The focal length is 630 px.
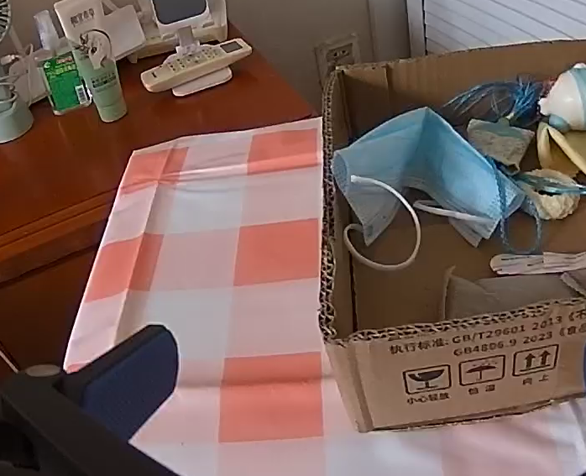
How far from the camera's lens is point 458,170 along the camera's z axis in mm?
359

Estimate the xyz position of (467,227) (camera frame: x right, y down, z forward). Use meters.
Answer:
(0.100, -0.005, 0.352)

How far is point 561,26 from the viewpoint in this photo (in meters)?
0.701

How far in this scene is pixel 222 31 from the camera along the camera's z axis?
2.634ft

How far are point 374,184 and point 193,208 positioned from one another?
17.9cm

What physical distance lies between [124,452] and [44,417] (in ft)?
0.053

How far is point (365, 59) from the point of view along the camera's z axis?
1.118 meters

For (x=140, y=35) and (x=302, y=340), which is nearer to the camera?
(x=302, y=340)

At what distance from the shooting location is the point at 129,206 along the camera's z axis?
1.573ft

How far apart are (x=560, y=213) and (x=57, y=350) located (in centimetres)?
56.7

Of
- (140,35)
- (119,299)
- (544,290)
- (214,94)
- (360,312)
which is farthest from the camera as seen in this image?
(140,35)

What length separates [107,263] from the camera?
17.15 inches

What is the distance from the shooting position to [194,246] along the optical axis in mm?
426

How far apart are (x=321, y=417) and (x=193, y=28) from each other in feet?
2.013

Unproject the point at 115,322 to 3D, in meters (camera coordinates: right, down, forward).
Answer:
(-0.112, 0.054, 0.379)

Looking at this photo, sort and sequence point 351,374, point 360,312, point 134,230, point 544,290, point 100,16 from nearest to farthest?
1. point 351,374
2. point 544,290
3. point 360,312
4. point 134,230
5. point 100,16

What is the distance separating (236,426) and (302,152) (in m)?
0.238

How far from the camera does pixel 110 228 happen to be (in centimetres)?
46.6

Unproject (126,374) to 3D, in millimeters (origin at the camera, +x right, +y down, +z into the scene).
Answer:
(-33, 27, 119)

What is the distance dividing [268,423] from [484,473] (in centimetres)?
11.2

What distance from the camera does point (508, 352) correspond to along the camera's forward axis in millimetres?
250

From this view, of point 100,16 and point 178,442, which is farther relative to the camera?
point 100,16

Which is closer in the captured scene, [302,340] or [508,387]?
[508,387]
